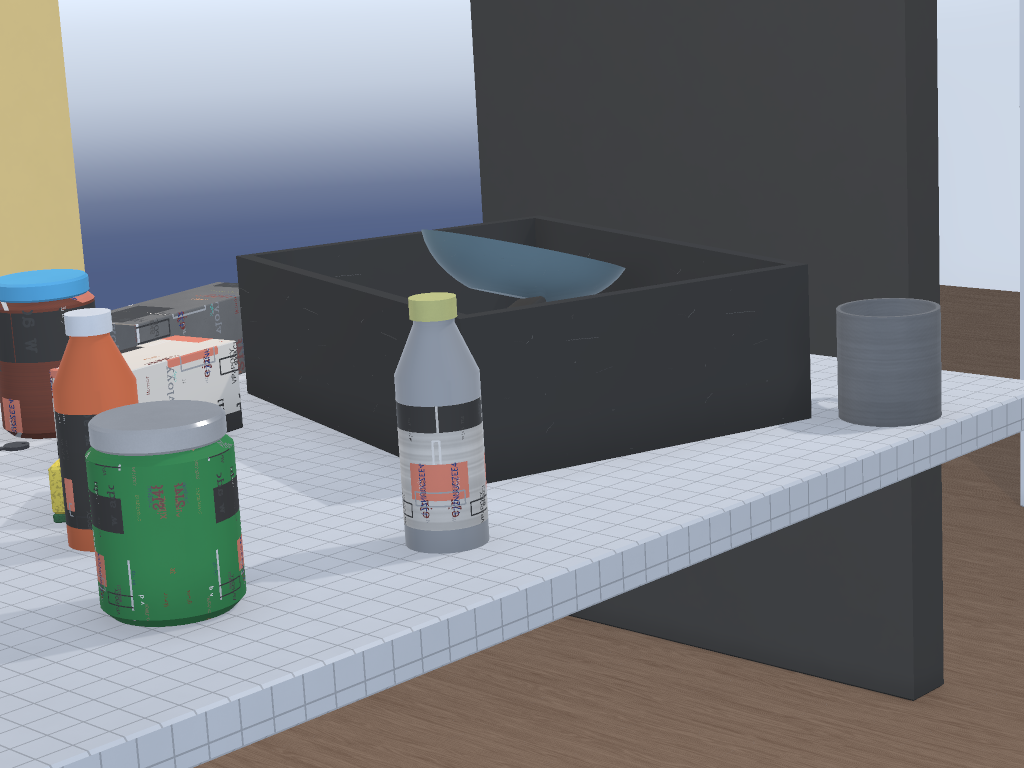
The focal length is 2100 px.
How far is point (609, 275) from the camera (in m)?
1.71
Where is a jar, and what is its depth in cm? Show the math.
Location: (35, 344)
Edge pixels: (47, 269), (47, 438)
Apparent size = 438 - 269 = 169 px
Physical size ≈ 13.7 cm
Depth = focal length · physical size / apparent size = 2100 · 13.7 / 169 = 170.2 cm
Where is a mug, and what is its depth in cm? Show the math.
Location: (889, 362)
Edge pixels: (837, 363), (940, 361)
Apparent size = √((940 - 837)² + (363 - 361)²) = 103 px
Physical size ≈ 7.6 cm
Depth = focal length · physical size / apparent size = 2100 · 7.6 / 103 = 155.0 cm
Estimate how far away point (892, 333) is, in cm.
155.8
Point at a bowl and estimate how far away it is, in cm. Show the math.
Location: (518, 267)
Edge pixels: (432, 254), (606, 287)
Apparent size = √((606 - 432)² + (287 - 254)²) = 177 px
Physical size ≈ 14.5 cm
Depth = focal length · physical size / apparent size = 2100 · 14.5 / 177 = 172.0 cm
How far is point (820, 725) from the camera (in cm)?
308.2
